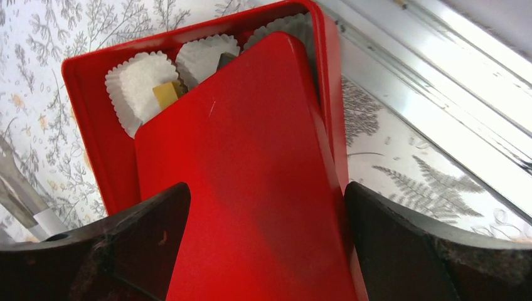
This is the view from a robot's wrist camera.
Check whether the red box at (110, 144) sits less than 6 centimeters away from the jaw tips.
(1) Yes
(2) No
(2)
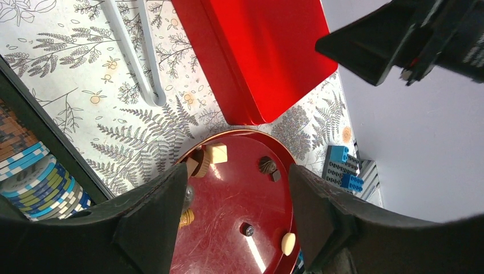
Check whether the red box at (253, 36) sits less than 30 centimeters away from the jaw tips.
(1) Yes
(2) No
(1)
